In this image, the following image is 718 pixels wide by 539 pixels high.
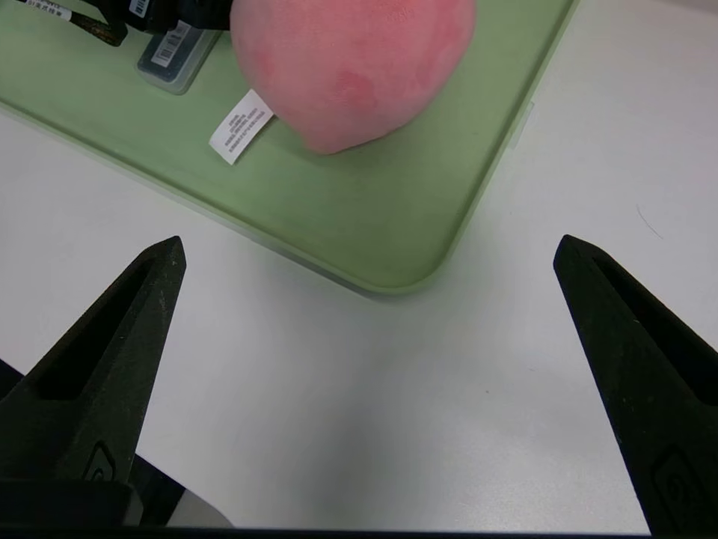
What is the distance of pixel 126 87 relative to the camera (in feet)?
1.03

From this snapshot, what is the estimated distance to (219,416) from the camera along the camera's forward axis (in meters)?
0.27

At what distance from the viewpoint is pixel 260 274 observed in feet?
0.93

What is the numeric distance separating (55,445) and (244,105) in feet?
0.80

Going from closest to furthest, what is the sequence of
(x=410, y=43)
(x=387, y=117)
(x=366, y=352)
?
(x=410, y=43) < (x=387, y=117) < (x=366, y=352)

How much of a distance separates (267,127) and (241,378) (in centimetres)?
15.2

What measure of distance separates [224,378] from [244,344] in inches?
0.89

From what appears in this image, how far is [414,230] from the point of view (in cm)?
27.5

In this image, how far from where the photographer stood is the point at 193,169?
11.72 inches

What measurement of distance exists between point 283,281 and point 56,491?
22.2cm

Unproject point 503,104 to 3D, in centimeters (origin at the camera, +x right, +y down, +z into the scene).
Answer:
(8.2, -9.4, 28.4)

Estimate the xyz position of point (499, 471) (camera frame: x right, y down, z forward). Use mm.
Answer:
(70, 101, 247)

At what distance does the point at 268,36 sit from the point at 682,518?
0.23m

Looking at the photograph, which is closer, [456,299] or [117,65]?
[456,299]

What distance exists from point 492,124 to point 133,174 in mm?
223

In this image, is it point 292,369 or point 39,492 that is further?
point 292,369

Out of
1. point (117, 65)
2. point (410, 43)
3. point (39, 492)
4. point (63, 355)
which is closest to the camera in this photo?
point (39, 492)

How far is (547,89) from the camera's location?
0.935 feet

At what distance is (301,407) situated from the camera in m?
0.26

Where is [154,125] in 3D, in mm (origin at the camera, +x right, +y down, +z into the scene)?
(-133, -94, 307)

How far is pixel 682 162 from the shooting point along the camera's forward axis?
26.8 centimetres

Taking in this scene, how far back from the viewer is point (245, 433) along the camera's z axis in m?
0.27
